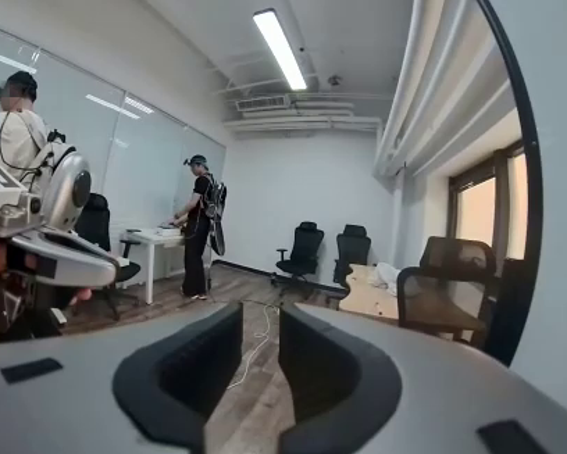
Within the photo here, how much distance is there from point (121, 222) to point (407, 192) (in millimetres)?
3706

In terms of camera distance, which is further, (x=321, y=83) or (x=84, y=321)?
(x=321, y=83)

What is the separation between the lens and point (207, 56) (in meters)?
2.36

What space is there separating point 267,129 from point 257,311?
3.04 m

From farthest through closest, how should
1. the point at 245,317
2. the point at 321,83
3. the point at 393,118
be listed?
the point at 321,83 → the point at 245,317 → the point at 393,118

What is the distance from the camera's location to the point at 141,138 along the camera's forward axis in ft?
6.96

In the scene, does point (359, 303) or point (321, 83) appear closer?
point (359, 303)

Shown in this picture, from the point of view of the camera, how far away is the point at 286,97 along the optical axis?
110.62 inches

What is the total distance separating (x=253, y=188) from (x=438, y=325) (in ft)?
11.22

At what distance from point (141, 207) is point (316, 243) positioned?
254.5 cm

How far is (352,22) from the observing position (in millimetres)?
1582

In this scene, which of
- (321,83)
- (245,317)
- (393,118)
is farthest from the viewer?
(321,83)

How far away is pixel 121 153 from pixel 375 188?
3545mm

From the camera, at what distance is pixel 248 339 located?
1.83m

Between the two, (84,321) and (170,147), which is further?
(170,147)

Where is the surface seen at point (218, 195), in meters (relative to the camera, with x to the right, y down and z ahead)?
(-0.759, -0.372, 2.369)

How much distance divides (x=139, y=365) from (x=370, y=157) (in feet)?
11.82

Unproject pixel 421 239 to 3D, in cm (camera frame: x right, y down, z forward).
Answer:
(148.6, 15.8, 208.9)

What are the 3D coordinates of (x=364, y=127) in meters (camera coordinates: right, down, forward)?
(1.257, -1.482, 2.888)

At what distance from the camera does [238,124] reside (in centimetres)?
337.3

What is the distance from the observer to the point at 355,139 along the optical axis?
3.22m

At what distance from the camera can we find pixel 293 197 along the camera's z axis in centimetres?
355.7

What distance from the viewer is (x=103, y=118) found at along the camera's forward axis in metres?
1.61
